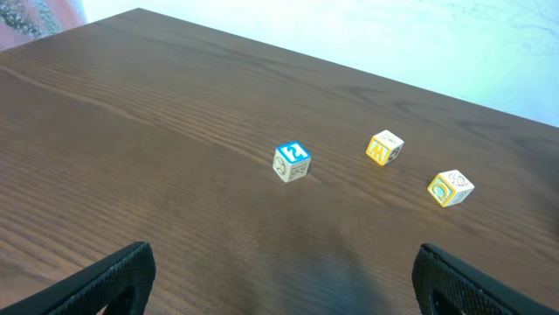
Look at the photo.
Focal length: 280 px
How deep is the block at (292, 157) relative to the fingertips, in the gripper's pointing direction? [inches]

7.9 inches

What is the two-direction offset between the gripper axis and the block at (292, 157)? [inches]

right: 0.4 inches, down: 2.4 inches

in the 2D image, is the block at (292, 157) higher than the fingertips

yes

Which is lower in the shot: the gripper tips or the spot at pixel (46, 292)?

the spot at pixel (46, 292)

